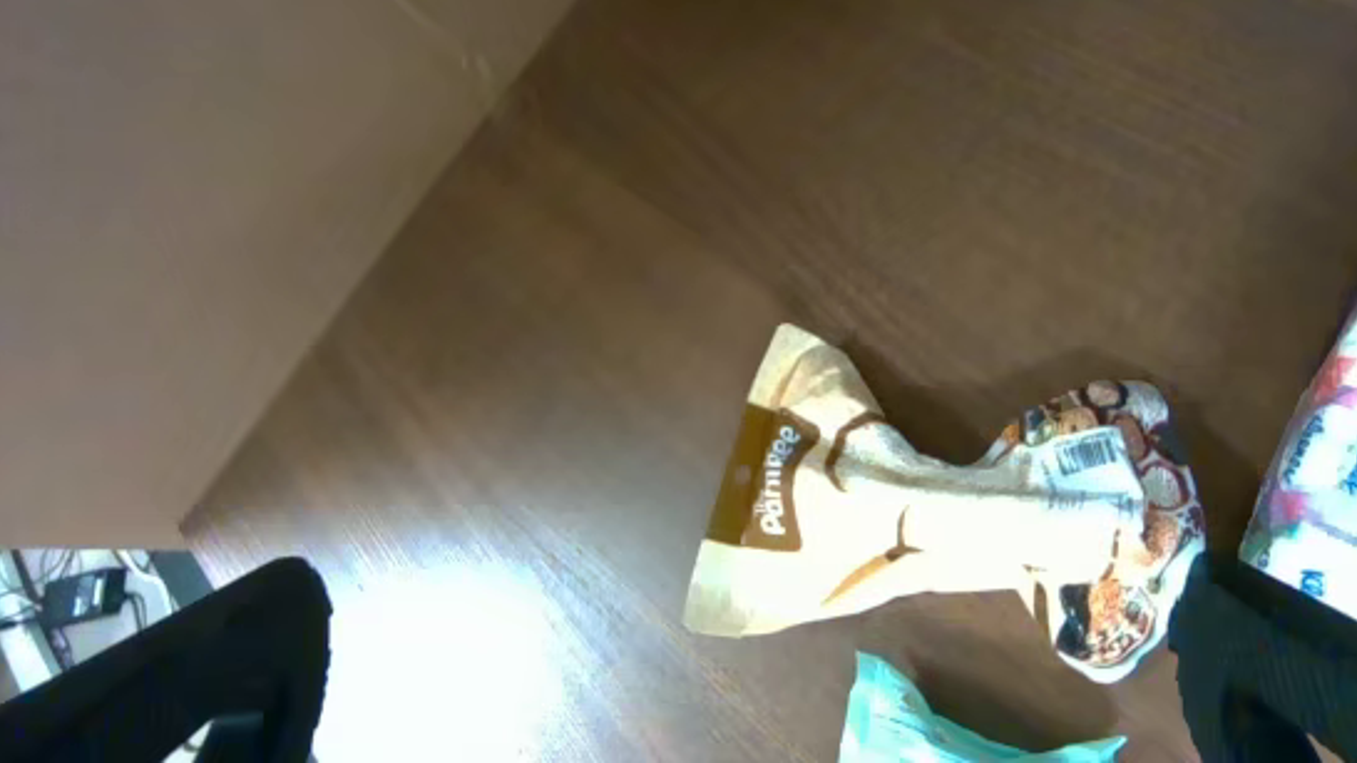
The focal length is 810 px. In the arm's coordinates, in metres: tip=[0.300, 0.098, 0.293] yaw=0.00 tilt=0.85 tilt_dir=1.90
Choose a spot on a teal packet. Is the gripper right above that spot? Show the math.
Teal packet: pixel (898, 724)
Going straight down, the gripper lands at: (1006, 598)
Error right in the image ≈ -0.045 m
Error up in the image ≈ -0.051 m
Image right, in the arm's axes = (cos(yaw), sin(yaw)) = (cos(0.00), sin(0.00)) = (1.000, 0.000)
Image up, in the arm's axes = (-sin(yaw), cos(yaw)) = (0.000, 1.000)
Move = error right × image right + error up × image up = -0.045 × (1.000, 0.000) + (-0.051) × (0.000, 1.000) = (-0.045, -0.051) m
New position = tip + move = (0.300, 0.098) + (-0.045, -0.051) = (0.255, 0.047) m
Distance to move = √((-0.045)² + (-0.051)²) = 0.068 m
Lined up (within 0.02 m)? 0.068 ≥ 0.02, so no
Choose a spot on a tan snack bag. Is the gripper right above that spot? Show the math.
Tan snack bag: pixel (856, 525)
Going straight down, the gripper lands at: (1006, 598)
Error right in the image ≈ -0.059 m
Error up in the image ≈ 0.030 m
Image right, in the arm's axes = (cos(yaw), sin(yaw)) = (cos(0.00), sin(0.00)) = (1.000, 0.000)
Image up, in the arm's axes = (-sin(yaw), cos(yaw)) = (0.000, 1.000)
Move = error right × image right + error up × image up = -0.059 × (1.000, 0.000) + 0.030 × (0.000, 1.000) = (-0.059, 0.030) m
New position = tip + move = (0.300, 0.098) + (-0.059, 0.030) = (0.241, 0.128) m
Distance to move = √((-0.059)² + 0.030²) = 0.066 m
Lined up (within 0.02 m)? 0.066 ≥ 0.02, so no
